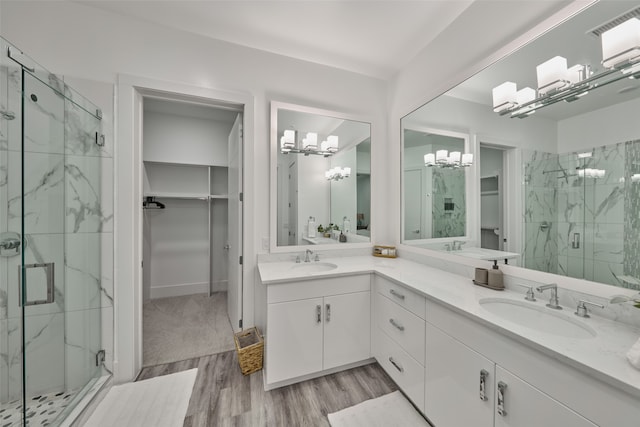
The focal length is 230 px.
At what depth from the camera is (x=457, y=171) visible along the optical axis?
1.88 m

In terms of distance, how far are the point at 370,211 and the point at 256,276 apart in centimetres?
139

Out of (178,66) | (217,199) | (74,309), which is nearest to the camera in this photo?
(74,309)

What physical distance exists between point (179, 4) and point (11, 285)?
2145 millimetres

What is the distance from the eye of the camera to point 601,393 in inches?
28.0

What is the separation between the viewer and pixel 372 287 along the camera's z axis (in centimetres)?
191

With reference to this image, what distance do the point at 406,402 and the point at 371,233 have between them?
1469 mm

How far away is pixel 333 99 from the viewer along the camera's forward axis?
7.93 feet

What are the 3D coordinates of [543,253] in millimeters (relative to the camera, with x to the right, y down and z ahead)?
(1300, 233, 1312)

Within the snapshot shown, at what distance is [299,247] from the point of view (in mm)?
2268

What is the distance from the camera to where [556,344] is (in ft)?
2.74

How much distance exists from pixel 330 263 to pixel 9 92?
236 cm

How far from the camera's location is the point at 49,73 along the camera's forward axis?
1.54m

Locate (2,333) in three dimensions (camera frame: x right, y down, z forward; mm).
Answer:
(-1807, 683, 1284)

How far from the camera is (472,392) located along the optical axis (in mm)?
1101

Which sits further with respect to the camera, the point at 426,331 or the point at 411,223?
the point at 411,223

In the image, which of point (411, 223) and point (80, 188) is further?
point (411, 223)

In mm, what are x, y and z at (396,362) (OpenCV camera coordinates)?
(557, 1086, 1645)

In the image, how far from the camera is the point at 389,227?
8.65 ft

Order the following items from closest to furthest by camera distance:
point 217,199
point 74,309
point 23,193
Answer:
1. point 23,193
2. point 74,309
3. point 217,199

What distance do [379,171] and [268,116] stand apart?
4.41 feet

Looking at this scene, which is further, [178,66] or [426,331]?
[178,66]

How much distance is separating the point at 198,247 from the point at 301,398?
9.08 feet
